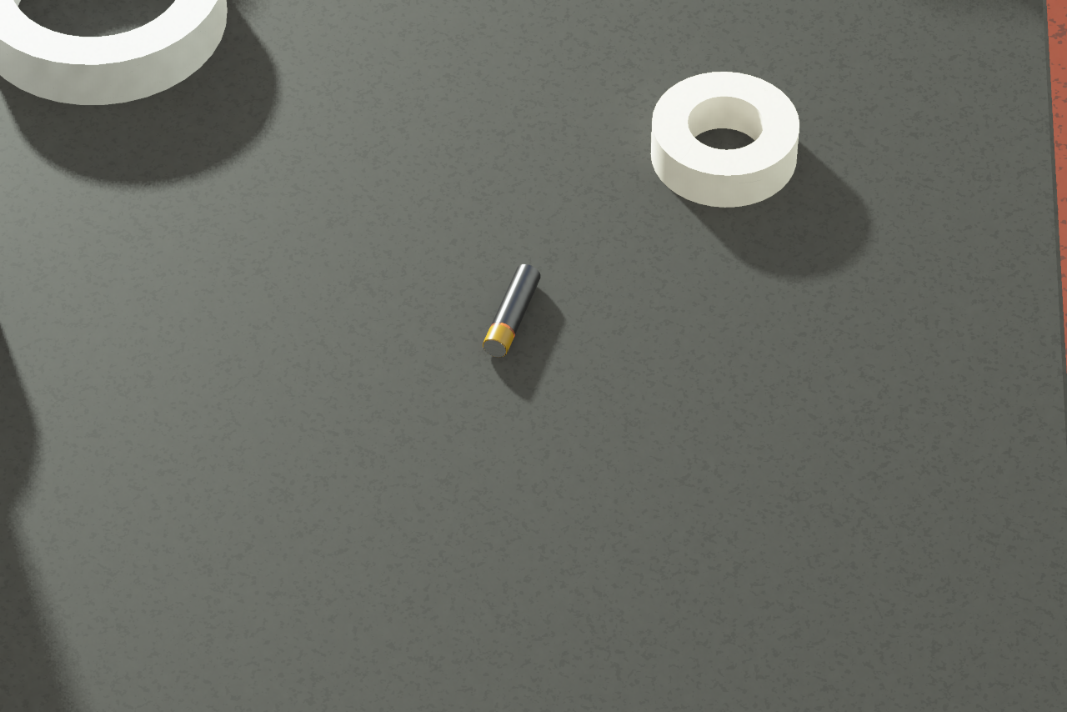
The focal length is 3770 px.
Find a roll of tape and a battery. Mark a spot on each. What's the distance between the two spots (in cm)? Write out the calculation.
Roll of tape: pixel (722, 167), depth ~ 156.4 cm
Battery: pixel (511, 310), depth ~ 152.2 cm
Gap in the image plane ~ 10.6 cm
Depth gap = 156.4 - 152.2 = 4.2 cm
Distance = sqrt(gap in the image plane**2 + depth gap**2) = sqrt(10.6**2 + 4.2**2) = 11.4 cm
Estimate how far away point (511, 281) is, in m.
1.54
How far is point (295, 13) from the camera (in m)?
1.65
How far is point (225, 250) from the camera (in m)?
1.56
